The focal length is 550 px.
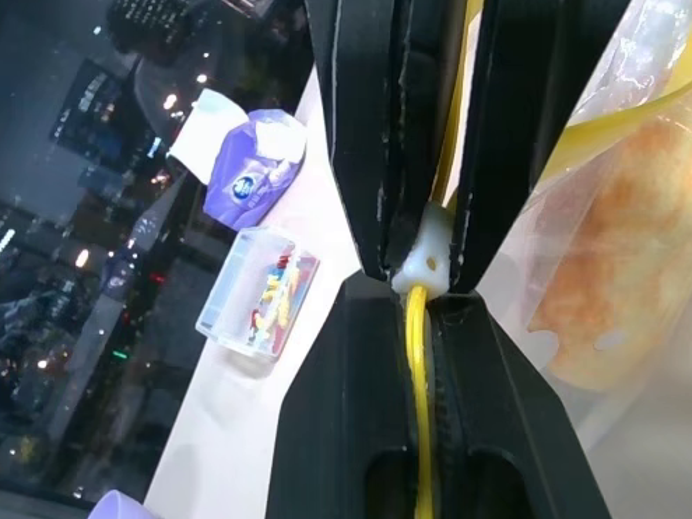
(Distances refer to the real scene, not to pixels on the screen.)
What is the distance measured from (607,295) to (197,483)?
0.367 m

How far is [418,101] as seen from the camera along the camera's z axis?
0.064 metres

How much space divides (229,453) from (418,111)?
15.22 inches

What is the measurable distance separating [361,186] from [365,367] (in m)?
0.022

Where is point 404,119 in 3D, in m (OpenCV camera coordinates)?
(0.007, -0.016, 0.065)

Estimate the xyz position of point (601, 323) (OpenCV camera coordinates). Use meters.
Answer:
(0.073, 0.018, 0.158)

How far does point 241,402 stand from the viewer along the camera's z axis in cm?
43.0

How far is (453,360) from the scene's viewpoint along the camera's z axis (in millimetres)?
67

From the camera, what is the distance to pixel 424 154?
67 mm

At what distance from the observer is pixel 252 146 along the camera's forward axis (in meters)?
0.563

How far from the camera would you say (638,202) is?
0.143m

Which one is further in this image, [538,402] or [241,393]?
[241,393]

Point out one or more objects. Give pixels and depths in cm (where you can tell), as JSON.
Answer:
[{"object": "orange snack", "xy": [632, 234], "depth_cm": 14.6}, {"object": "clear plastic bag", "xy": [681, 80]}]

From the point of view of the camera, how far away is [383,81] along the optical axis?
0.062 metres

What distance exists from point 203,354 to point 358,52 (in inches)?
20.58

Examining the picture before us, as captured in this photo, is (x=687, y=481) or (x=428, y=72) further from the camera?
(x=687, y=481)

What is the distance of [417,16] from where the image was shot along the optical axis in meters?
0.060

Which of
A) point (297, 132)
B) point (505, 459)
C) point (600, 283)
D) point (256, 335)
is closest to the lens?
point (505, 459)
